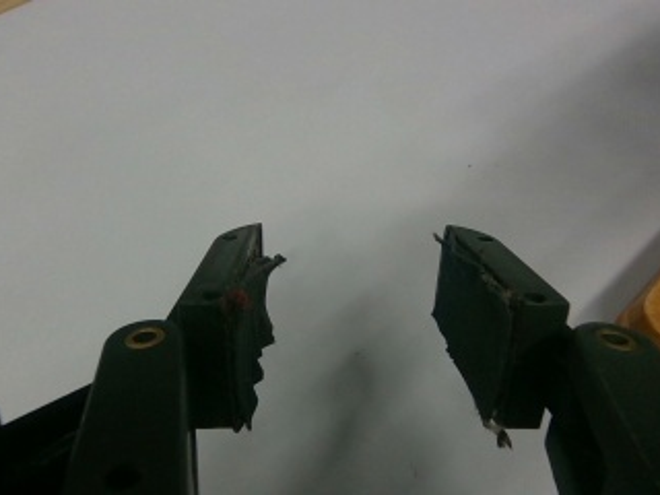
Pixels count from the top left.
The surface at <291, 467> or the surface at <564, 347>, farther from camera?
It would be the surface at <291, 467>.

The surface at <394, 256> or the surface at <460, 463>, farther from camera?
It would be the surface at <394, 256>.

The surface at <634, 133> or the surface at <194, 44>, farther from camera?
It would be the surface at <194, 44>.

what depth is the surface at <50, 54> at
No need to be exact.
The surface at <50, 54> sits about 237 millimeters away.

